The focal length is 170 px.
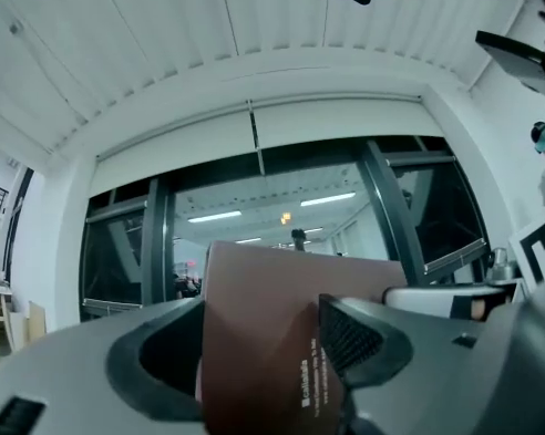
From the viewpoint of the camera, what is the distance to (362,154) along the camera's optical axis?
118.0 cm

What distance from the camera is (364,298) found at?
0.366 ft

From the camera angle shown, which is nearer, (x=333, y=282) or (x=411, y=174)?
(x=333, y=282)

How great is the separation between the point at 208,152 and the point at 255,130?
0.364m

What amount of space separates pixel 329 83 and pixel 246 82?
2.098ft

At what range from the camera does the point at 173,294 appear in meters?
1.003

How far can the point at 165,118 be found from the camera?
44.59 inches

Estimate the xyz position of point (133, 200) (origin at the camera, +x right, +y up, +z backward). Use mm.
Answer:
(-1080, 130, -1061)

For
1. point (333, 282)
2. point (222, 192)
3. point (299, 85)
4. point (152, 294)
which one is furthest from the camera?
point (222, 192)

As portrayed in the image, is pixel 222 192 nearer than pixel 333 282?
No

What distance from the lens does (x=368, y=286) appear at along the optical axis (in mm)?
117

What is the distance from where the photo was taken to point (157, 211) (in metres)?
1.032

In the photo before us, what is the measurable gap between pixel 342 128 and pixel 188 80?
4.010ft

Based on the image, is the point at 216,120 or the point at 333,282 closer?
the point at 333,282

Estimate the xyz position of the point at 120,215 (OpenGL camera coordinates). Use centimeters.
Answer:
(-125.3, 1.7, -107.7)

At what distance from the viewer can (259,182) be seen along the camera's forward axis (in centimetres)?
291.4

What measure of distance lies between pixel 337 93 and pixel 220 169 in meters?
1.144

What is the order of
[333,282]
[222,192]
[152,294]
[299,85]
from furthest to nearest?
[222,192]
[299,85]
[152,294]
[333,282]

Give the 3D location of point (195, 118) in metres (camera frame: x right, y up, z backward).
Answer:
(-0.607, 0.793, -1.142)

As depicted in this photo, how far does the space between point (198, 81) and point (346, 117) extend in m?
1.152

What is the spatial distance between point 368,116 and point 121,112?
209.8 centimetres

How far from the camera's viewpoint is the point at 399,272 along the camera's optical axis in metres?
0.137

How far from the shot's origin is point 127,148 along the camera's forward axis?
3.794 ft
